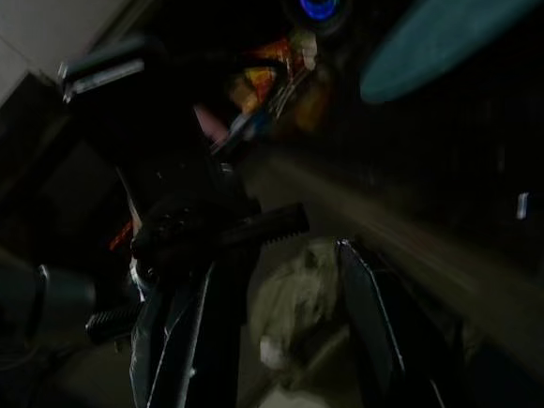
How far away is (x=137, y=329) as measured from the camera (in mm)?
133

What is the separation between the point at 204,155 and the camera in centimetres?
18.3

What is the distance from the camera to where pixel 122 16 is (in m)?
0.862

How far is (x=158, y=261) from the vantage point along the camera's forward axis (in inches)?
5.70

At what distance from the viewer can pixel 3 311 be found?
238 millimetres

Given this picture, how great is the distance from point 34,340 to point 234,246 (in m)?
0.202

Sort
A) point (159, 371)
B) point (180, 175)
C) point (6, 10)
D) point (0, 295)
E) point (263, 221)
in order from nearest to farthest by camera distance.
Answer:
point (159, 371), point (263, 221), point (180, 175), point (0, 295), point (6, 10)

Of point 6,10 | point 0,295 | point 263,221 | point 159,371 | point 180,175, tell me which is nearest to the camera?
point 159,371

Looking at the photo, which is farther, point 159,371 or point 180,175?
point 180,175

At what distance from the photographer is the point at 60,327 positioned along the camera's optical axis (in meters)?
0.267

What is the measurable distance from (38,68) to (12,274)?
0.799m

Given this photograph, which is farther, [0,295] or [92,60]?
[0,295]

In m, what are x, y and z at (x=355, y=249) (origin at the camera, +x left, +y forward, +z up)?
(-0.022, 0.100, -0.012)

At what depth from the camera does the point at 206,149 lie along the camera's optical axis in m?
0.182

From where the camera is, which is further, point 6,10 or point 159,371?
point 6,10

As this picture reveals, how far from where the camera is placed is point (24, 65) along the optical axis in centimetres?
85.8

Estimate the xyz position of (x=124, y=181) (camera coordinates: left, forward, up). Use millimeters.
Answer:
(71, 179, 11)

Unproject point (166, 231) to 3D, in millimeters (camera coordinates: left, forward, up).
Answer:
(43, 153, -11)

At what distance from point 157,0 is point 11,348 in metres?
0.838

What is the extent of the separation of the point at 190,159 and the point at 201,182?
12 mm

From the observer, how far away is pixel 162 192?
179 mm

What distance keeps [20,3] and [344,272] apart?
1.043 metres
